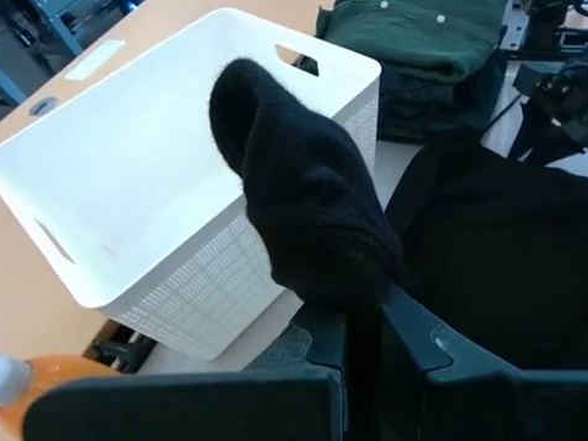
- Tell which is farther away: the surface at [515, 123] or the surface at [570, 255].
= surface at [515, 123]
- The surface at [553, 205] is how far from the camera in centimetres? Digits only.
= 45.7
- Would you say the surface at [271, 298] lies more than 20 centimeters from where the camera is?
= yes
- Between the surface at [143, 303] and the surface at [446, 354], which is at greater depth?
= surface at [143, 303]
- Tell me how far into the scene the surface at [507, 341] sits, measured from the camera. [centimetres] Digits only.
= 40.2
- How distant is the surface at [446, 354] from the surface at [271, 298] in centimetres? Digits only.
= 43.3
